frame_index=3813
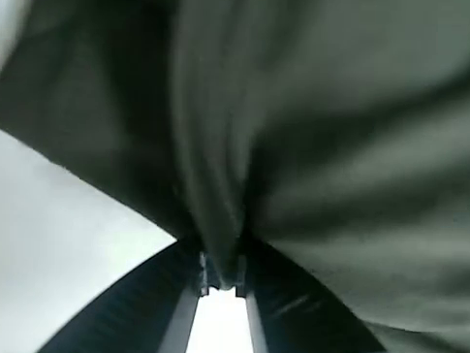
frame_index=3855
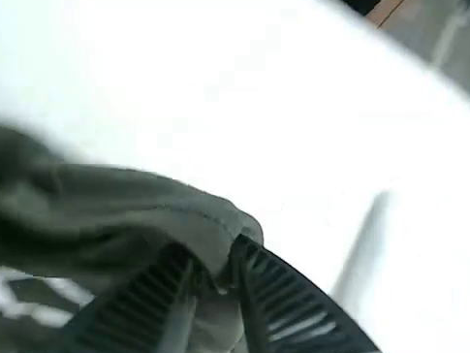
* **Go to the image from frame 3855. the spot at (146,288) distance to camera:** 10.5 centimetres
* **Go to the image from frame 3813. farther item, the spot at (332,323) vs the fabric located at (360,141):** the fabric located at (360,141)
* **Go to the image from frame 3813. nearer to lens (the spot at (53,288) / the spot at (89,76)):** the spot at (89,76)
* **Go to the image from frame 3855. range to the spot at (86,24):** 33.1 centimetres
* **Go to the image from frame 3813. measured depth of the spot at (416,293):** 13.0 centimetres
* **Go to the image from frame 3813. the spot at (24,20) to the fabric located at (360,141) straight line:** 9.0 centimetres
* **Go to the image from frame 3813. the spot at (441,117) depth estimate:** 11.6 centimetres
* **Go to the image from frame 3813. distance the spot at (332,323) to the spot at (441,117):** 6.3 centimetres
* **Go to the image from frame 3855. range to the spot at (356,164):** 35.3 centimetres
